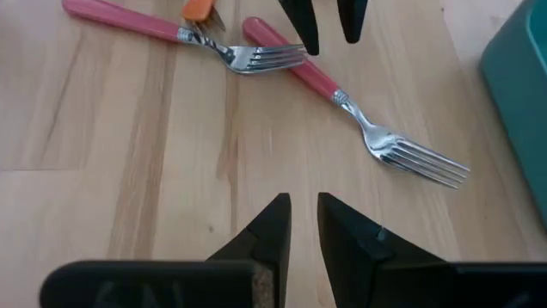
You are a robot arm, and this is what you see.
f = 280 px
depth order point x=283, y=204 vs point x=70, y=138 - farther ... Point x=70, y=138.
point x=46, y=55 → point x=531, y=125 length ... 337 mm.
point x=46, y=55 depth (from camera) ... 199 mm.
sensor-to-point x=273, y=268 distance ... 55 mm.
